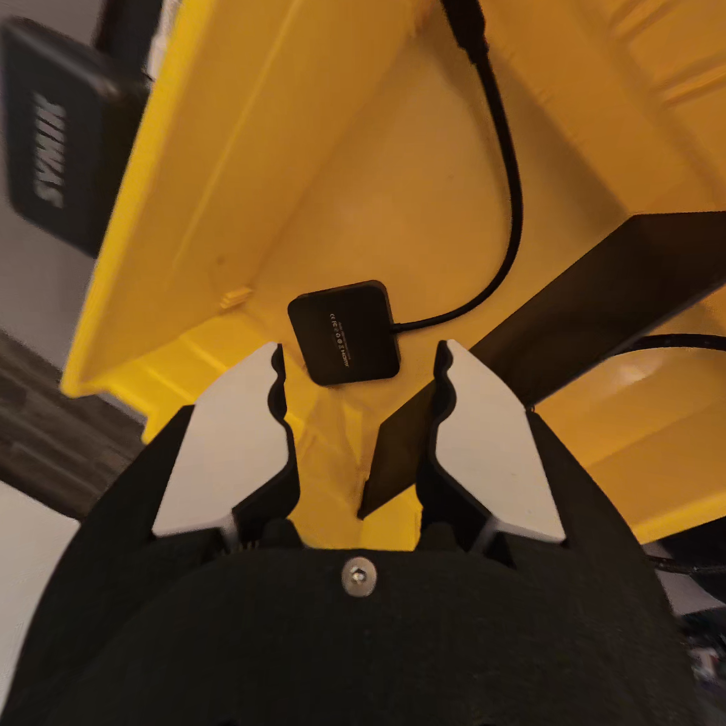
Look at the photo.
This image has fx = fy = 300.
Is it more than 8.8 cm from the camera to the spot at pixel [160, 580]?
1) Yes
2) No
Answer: 2
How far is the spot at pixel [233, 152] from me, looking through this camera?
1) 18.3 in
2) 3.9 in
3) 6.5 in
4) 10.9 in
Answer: 2
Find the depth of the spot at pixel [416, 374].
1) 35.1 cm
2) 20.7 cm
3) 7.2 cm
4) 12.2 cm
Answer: 2
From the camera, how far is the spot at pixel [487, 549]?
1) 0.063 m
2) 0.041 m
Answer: 1
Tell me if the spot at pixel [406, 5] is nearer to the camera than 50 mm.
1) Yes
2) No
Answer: 2
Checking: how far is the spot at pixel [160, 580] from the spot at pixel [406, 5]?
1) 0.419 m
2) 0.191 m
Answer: 2
